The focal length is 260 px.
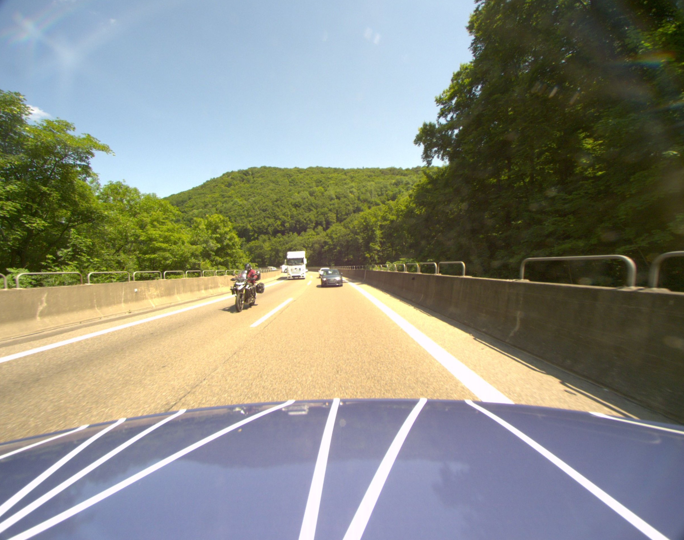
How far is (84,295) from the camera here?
26.3 feet

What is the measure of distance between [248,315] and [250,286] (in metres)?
1.41

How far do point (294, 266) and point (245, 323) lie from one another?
27558 mm

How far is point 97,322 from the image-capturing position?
8262 mm

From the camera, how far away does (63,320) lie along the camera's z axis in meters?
7.33

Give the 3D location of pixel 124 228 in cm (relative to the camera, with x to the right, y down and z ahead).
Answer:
(-1437, -277, 1664)

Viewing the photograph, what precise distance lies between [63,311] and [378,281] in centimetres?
1546

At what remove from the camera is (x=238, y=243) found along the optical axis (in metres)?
32.5

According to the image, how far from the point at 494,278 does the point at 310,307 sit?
18880 millimetres

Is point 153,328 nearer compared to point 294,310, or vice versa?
point 153,328

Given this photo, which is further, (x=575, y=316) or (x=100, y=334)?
(x=100, y=334)

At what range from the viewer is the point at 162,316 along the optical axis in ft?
31.3

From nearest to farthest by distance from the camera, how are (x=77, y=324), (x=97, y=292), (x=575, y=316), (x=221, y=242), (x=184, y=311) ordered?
1. (x=575, y=316)
2. (x=77, y=324)
3. (x=97, y=292)
4. (x=184, y=311)
5. (x=221, y=242)

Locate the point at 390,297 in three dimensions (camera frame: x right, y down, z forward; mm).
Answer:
(2367, 1342, 12563)

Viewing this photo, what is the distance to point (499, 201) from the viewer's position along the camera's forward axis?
21.8 meters

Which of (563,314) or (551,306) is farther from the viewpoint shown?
(551,306)

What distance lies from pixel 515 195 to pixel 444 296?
18024mm

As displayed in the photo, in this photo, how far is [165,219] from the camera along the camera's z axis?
2529 centimetres

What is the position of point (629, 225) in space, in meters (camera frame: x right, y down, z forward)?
(15.62, -2.40, 14.30)

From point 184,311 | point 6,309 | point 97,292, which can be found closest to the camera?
point 6,309

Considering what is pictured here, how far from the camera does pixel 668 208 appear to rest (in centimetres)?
1247

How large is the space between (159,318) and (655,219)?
2351cm

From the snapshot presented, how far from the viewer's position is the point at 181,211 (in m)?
26.2
